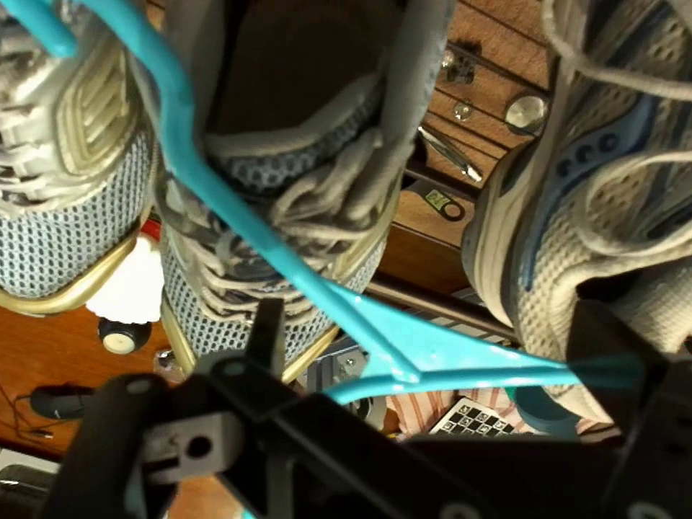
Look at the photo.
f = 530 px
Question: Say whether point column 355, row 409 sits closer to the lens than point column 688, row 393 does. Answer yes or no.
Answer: No.

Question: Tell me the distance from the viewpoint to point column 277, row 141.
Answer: Roughly 5.0 inches.

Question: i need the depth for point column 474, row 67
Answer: Roughly 21.1 inches.

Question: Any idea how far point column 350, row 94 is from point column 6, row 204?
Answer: Roughly 5.3 inches.

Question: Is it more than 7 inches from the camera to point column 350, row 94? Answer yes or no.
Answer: No.

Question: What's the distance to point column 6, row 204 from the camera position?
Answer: Roughly 7.4 inches.

